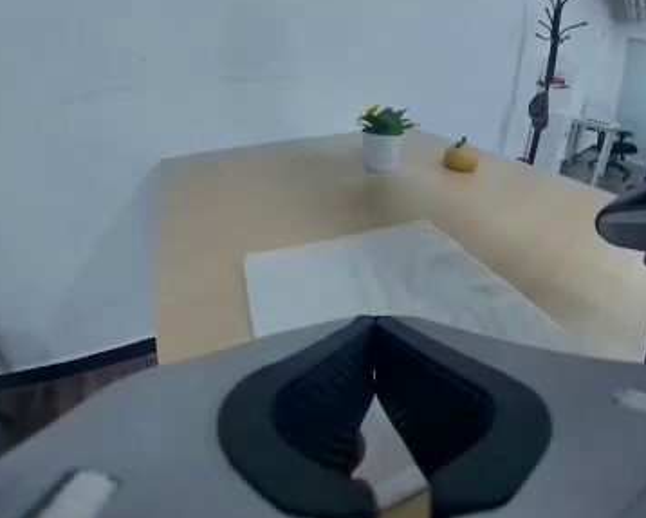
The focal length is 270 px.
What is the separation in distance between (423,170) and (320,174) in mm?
269

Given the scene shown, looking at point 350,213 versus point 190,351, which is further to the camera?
point 350,213

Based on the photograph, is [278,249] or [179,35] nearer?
[278,249]

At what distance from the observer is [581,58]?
156.2 cm

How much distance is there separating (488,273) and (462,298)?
6.7 cm

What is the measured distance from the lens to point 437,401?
8.3 cm

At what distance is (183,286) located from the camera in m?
0.34

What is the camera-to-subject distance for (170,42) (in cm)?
54.3

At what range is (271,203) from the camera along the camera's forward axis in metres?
0.51

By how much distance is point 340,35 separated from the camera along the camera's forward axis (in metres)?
0.71

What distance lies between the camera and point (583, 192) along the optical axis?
519mm

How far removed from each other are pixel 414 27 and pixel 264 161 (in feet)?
2.77

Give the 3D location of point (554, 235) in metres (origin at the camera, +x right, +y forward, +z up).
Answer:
(0.406, 0.383, 0.019)

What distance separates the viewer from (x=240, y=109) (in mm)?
740

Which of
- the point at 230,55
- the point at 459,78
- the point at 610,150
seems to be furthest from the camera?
the point at 610,150

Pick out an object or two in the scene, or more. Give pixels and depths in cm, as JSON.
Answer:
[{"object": "towel", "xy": [381, 277], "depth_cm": 34.3}]

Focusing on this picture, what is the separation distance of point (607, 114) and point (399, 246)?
3.48 meters

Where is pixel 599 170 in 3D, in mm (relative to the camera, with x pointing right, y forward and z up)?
(3433, 2232, 888)
